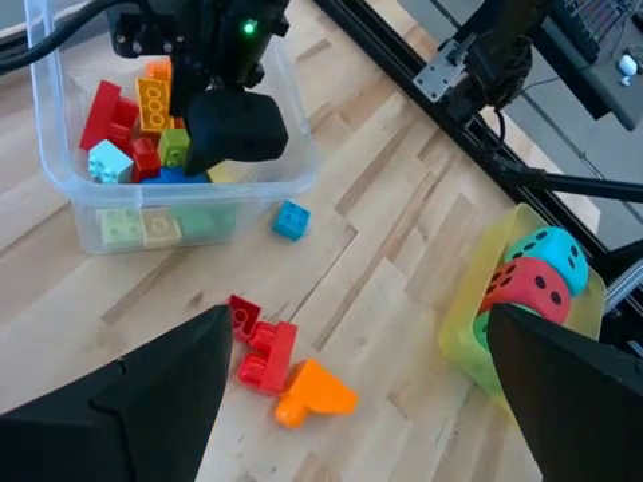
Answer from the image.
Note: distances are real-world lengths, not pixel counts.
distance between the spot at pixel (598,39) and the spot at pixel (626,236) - 196 centimeters.
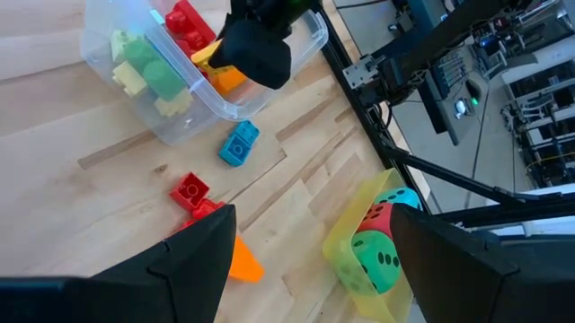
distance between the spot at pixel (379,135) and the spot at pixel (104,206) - 59 centimeters.
